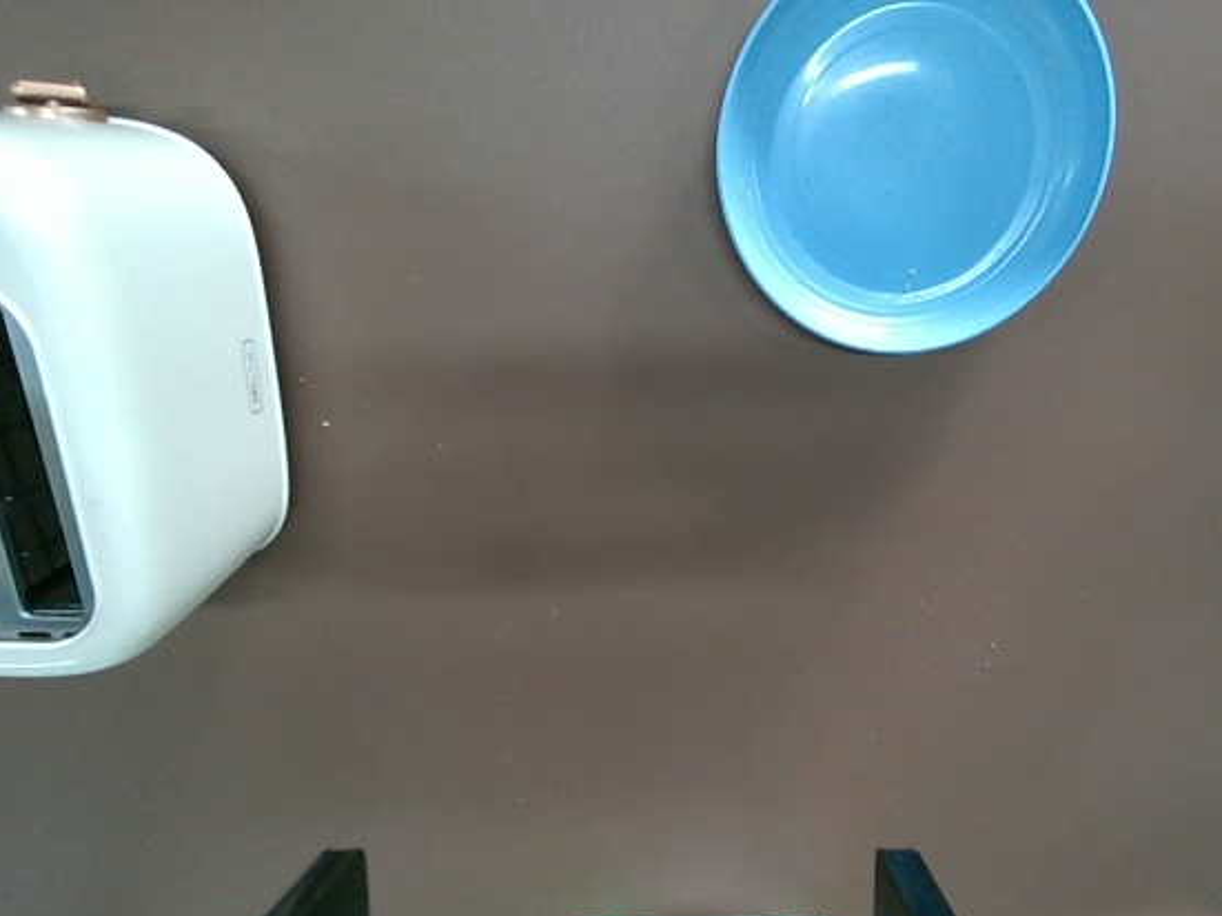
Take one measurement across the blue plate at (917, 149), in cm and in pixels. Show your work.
True size ≈ 19.5 cm
Opposite edges: (719, 177), (1105, 177)
Apparent size = 1105 − 719 = 386 px
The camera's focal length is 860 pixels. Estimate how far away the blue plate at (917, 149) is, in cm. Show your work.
Distance = focal length × true size / apparent size = 860 × 19.5 / 386 = 43.4 cm
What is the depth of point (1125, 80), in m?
0.436
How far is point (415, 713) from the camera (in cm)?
57.4
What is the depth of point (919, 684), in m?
0.581
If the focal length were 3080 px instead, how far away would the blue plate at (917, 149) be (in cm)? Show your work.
Distance = focal length × true size / apparent size = 3080 × 19.5 / 386 = 155.6 cm
